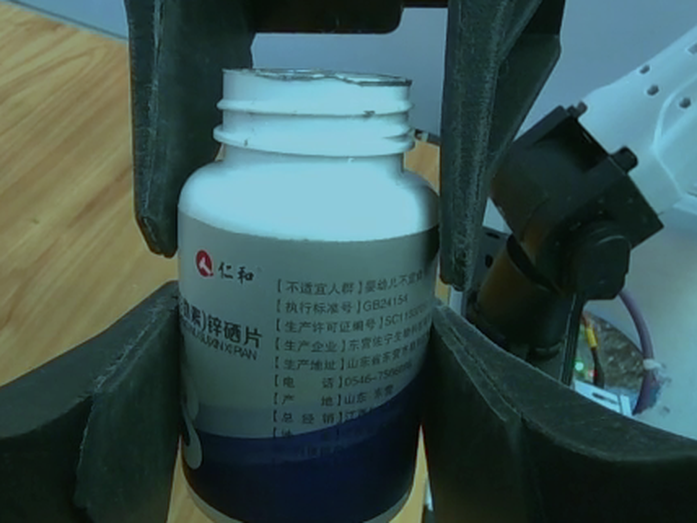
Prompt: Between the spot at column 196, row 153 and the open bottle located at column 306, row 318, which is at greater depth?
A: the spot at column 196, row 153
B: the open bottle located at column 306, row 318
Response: A

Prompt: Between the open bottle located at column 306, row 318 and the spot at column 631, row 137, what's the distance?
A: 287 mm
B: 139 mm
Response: A

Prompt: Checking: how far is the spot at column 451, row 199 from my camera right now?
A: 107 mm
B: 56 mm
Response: A

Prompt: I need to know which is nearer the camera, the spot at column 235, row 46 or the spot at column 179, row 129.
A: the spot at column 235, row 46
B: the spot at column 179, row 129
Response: B

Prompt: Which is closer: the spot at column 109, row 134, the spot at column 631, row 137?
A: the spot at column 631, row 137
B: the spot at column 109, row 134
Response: A

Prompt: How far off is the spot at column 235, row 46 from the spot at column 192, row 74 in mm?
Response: 29 mm

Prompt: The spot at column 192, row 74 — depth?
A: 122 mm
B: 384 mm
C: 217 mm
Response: A

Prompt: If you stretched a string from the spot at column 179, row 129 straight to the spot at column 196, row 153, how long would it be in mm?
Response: 9 mm

